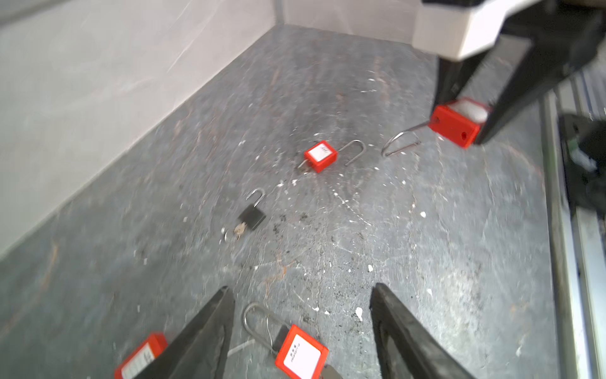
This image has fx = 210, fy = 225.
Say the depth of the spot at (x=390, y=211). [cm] I'd estimate 31.9 cm.
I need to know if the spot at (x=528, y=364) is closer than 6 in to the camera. no
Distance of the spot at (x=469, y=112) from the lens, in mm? Depth: 180 mm.
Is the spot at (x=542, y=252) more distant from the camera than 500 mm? no
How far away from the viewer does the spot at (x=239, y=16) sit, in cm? Depth: 60.1 cm.
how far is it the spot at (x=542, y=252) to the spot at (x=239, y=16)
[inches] I get 30.9 in.
